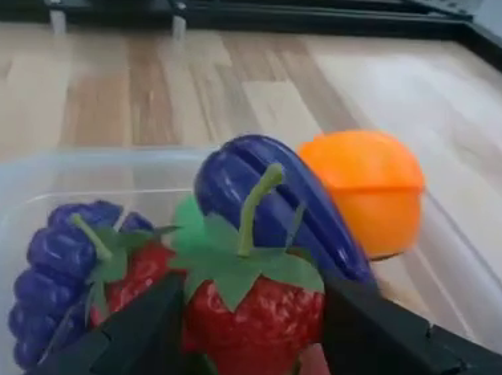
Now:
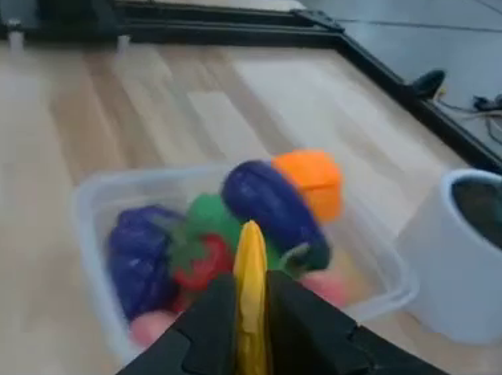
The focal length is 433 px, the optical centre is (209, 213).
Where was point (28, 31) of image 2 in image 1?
[70, 9]
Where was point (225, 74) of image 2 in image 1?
[298, 64]
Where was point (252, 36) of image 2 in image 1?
[345, 23]
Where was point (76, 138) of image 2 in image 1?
[83, 124]
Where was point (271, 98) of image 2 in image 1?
[356, 92]
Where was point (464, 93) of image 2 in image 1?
out of view
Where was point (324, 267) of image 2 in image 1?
hidden
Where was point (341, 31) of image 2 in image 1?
[469, 18]
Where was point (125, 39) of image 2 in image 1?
[181, 21]
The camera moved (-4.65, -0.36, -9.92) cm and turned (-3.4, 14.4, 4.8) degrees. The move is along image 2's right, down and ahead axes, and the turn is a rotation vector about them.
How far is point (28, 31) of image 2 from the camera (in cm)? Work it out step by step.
In image 1: (70, 9)
Lens distortion: small
With the camera's turn undone = (70, 9) rotated by (3.4, -14.4, -4.8) degrees = (-93, -34)
Parallax in x = -93 - 28 = -121 px
Pixels from centre = -93 - 209 = -302 px
Depth = (focal length × move right - pixels from centre × move ahead) / parallax = (433 × (-4.65) - (-302) × (-9.92)) / (-121) = (-2013.45 - 2995.84) / (-121) = -5009.29 / (-121) = 41.4 cm
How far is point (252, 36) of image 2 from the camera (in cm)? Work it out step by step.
In image 1: (345, 23)
Lens distortion: small
With the camera's turn undone = (345, 23) rotated by (3.4, -14.4, -4.8) degrees = (217, -6)
Parallax in y = -6 - 36 = -42 px
Pixels from centre = -6 - 213 = -219 px
Depth = (focal length × move down - pixels from centre × move ahead) / parallax = (433 × (-0.36) - (-219) × (-9.92)) / (-42) = (-155.88 - 2172.48) / (-42) = -2328.36 / (-42) = 55.4 cm
